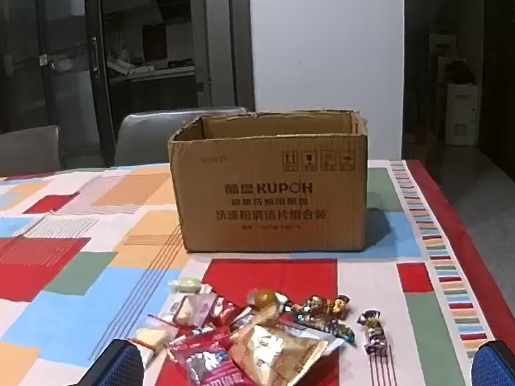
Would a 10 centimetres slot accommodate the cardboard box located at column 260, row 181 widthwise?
No
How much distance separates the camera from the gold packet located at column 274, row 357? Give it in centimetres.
30.8
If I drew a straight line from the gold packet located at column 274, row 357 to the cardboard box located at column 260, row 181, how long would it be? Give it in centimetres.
22.1
